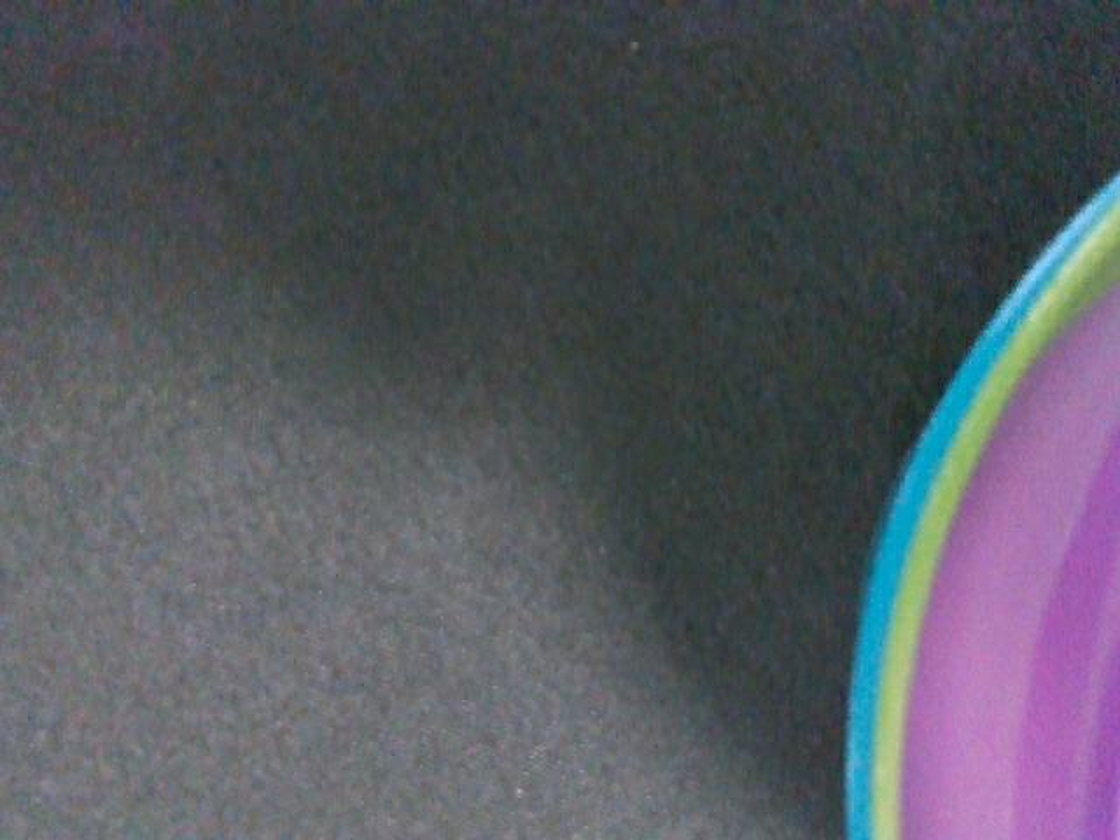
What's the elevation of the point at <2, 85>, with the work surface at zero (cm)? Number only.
0.0
